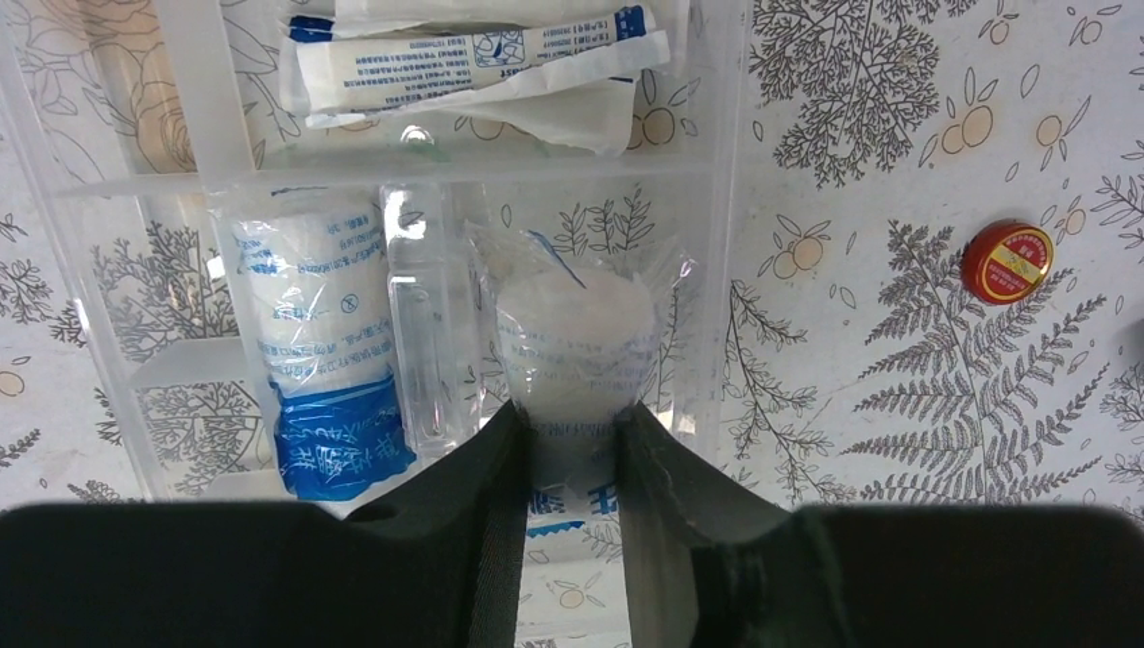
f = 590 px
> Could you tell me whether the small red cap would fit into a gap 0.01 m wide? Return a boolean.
False
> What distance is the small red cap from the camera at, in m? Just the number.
0.179
